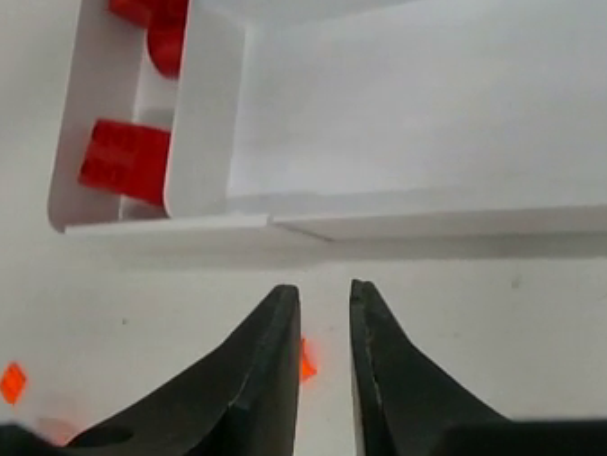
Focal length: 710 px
Which of pixel (271, 446) and pixel (489, 51) is at the greater distance from the camera?
pixel (489, 51)
Range to pixel (402, 177)? Report lengths in mm. A rough figure will do. Spell it out.
two hundred seventy-one millimetres
At what distance from the camera does pixel (29, 417) appear? Report lengths in mm. A rough figure will do. Spell it out.
three hundred eighty-one millimetres
